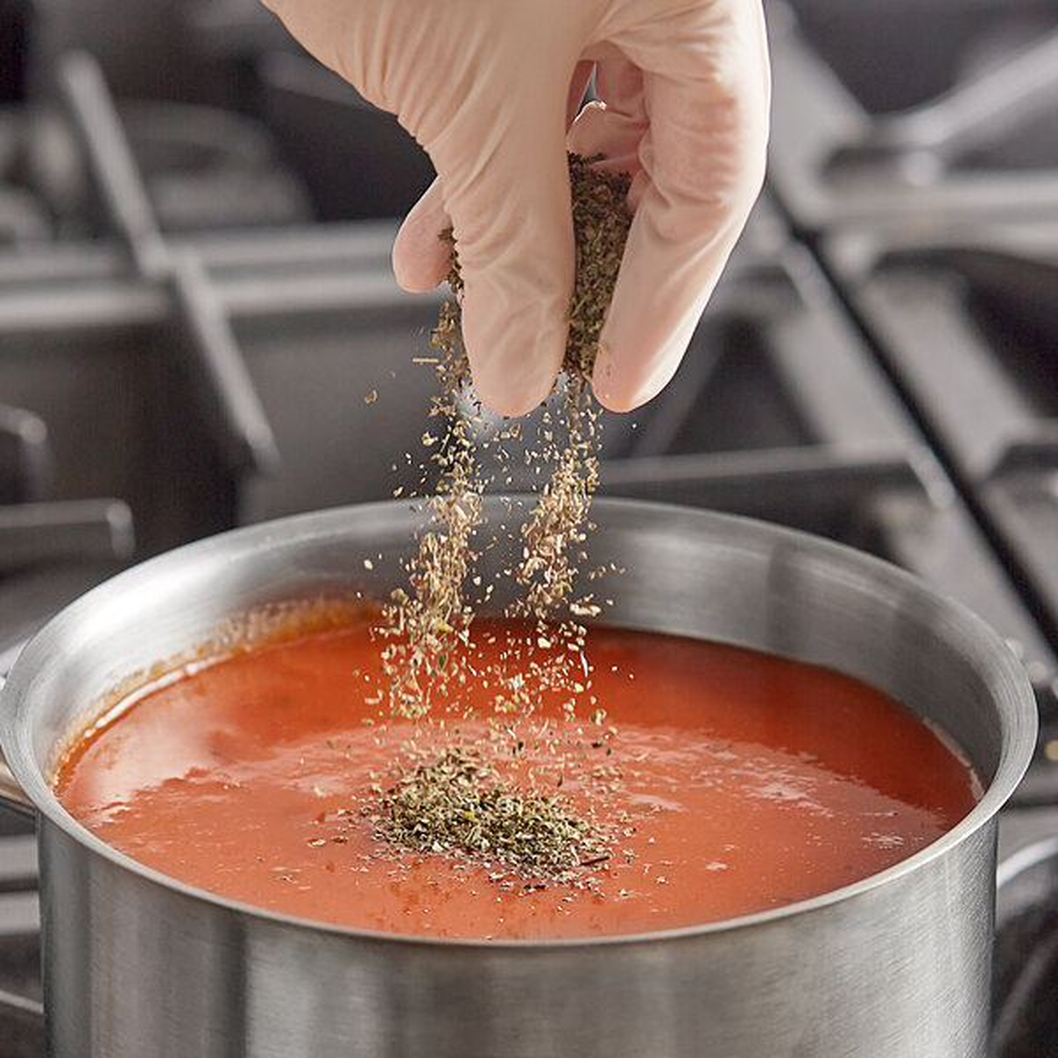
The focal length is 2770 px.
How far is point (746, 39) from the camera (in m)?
0.49
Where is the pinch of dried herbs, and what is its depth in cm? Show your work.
Pixel: (485, 819)
Opposite edges: (381, 794), (609, 852)
Size in the image = sqrt((609 - 381)^2 + (852 - 794)^2) = 235 px
Actual size ≈ 4.4 cm
Distance from the camera = focal length * actual size / size in the image = 2770 * 4.4 / 235 = 51.9 cm
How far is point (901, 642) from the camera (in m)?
0.56
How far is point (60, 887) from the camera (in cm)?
47.0
